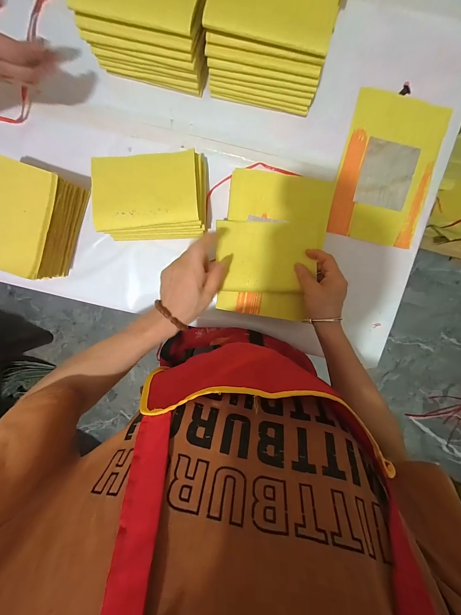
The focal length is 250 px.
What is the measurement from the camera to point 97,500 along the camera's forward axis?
0.159m

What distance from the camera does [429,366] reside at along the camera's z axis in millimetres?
1417

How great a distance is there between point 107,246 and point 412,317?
1.567m

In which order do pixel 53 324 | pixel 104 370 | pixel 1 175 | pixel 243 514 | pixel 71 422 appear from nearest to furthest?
pixel 243 514
pixel 71 422
pixel 104 370
pixel 1 175
pixel 53 324

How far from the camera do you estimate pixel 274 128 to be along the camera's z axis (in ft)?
1.411

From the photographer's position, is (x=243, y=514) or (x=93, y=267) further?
(x=93, y=267)

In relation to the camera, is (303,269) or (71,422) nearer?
(71,422)

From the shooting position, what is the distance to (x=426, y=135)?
1.348 ft

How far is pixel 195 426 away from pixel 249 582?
90 mm

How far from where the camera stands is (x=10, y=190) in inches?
13.83

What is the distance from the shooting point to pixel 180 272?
0.313m

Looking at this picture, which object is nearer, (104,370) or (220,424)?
(220,424)

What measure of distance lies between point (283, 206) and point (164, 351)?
0.309 meters

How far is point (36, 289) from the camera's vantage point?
461 millimetres

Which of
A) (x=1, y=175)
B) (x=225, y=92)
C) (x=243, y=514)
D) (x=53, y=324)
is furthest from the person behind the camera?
(x=53, y=324)

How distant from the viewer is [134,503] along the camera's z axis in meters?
0.153

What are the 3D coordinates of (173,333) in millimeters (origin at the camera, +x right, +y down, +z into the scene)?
(-74, 34, 324)

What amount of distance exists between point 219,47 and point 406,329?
5.087 feet

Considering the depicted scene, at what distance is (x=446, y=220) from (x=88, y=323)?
1757 millimetres

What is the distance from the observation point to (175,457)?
17.5 centimetres

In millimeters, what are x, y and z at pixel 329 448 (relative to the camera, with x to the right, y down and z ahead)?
(79, 111, 195)

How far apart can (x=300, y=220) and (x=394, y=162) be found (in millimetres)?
199

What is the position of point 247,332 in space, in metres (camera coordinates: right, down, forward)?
(0.029, 0.042, 0.424)
